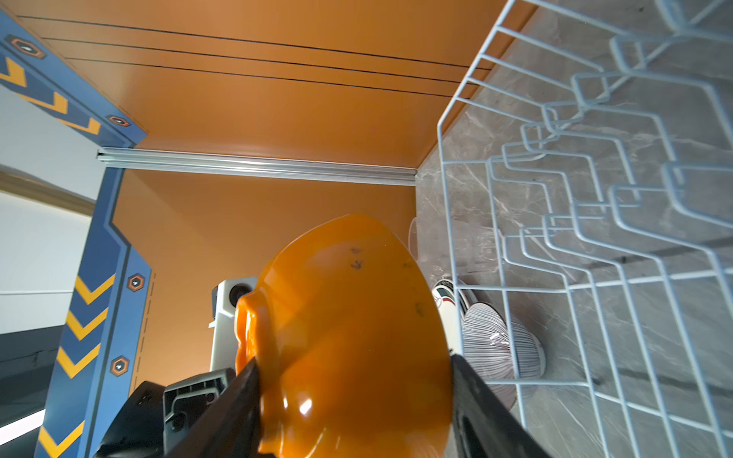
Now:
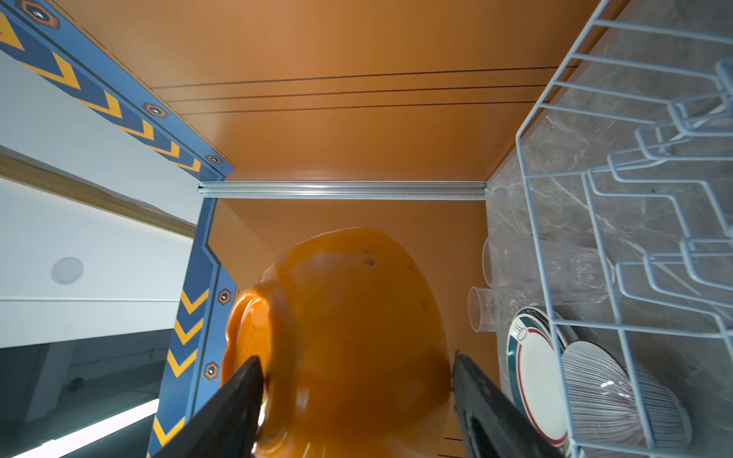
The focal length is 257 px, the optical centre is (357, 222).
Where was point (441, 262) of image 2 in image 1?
hidden
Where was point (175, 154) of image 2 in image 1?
[62, 108]
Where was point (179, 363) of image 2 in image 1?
[74, 362]
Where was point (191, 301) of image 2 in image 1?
[91, 289]
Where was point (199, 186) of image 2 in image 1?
[99, 152]
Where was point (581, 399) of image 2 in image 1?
[476, 351]
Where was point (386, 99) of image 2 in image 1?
[323, 75]
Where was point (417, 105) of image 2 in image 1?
[354, 86]
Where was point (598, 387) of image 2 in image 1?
[488, 339]
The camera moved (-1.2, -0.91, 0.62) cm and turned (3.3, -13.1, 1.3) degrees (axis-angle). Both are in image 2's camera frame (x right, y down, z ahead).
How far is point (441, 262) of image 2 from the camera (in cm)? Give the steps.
In image 1: hidden, so can't triangulate
Estimated depth ≈ 75.3 cm
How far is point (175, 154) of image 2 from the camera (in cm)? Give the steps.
In image 1: (62, 108)
Lens distortion: small
With the camera's turn undone = (62, 108) rotated by (-3.3, 13.1, -1.3) degrees = (174, 149)
Parallax in y = 149 − 154 = -5 px, too small to triangulate
Estimated depth ≈ 72.8 cm
